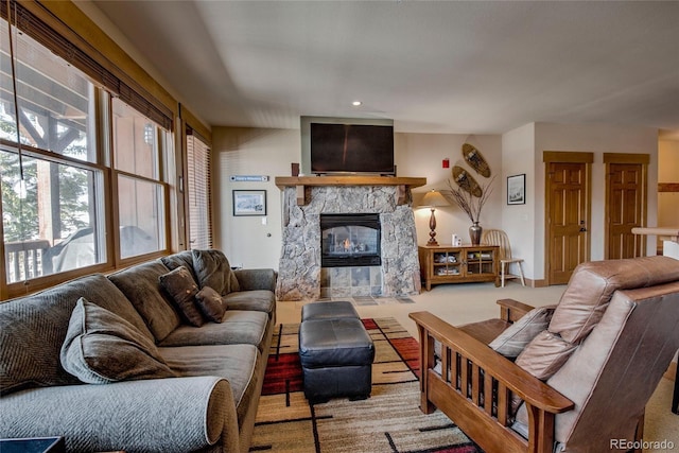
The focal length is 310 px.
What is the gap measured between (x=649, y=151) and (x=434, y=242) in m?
3.94

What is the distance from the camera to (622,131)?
16.6 ft

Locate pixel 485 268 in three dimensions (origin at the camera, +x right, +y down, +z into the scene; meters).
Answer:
(2.37, 0.69, 5.00)

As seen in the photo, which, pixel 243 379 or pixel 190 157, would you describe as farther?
pixel 190 157

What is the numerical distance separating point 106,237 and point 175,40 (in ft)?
5.39

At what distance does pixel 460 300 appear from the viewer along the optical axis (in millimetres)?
4133

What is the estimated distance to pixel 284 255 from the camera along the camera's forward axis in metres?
4.28

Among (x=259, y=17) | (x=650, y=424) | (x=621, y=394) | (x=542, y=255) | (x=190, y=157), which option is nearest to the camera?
(x=621, y=394)

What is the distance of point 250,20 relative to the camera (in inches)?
88.5

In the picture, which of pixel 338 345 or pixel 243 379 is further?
pixel 338 345

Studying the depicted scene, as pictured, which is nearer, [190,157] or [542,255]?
[190,157]

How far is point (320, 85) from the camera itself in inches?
133

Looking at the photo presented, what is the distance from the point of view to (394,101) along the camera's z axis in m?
3.87

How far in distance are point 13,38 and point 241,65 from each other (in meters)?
1.65

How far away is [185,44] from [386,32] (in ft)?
5.39

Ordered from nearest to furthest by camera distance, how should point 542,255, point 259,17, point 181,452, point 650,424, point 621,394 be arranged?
1. point 181,452
2. point 621,394
3. point 650,424
4. point 259,17
5. point 542,255

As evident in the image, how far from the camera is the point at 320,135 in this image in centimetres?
433

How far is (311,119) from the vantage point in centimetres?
446

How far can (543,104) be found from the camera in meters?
4.01

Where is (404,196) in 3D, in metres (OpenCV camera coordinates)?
(0.94, -0.43, 4.45)

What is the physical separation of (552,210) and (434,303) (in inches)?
103

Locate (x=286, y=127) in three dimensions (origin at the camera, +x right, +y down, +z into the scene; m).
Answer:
(-0.84, -1.59, 4.96)

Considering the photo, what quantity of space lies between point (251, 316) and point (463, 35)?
2.71 meters
